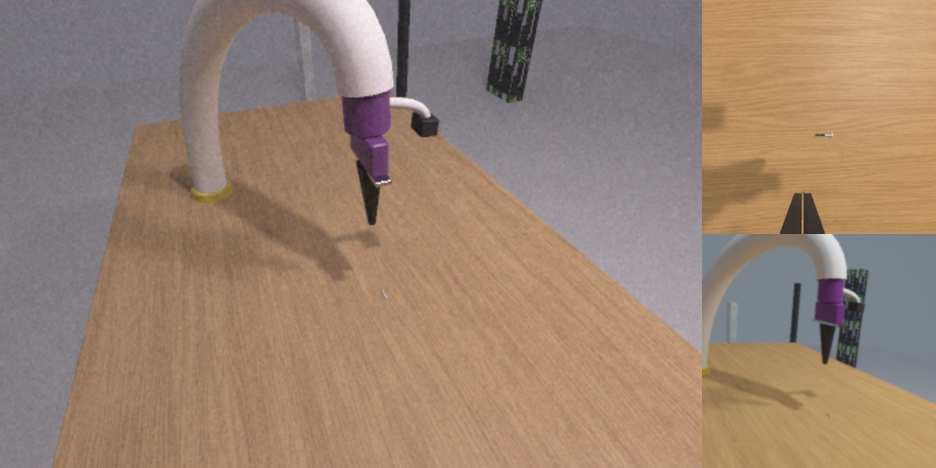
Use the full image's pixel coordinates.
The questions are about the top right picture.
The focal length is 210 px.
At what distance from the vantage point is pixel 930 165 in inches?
11.45

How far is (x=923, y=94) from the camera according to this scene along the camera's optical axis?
274 millimetres

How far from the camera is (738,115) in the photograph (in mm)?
257

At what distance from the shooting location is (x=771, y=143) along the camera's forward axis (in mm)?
267

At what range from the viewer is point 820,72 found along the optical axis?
25.7cm

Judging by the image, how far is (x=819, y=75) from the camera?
258mm

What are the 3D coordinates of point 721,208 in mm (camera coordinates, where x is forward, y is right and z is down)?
(275, -129, 119)

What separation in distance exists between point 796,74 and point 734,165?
0.461ft

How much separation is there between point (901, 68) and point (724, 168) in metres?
0.258

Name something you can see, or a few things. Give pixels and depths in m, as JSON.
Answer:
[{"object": "bolt", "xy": [824, 134], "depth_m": 0.267}]

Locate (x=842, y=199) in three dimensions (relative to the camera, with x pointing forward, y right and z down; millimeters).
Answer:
(288, 29, 106)

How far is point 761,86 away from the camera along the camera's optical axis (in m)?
0.253

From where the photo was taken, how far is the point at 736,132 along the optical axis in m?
0.260
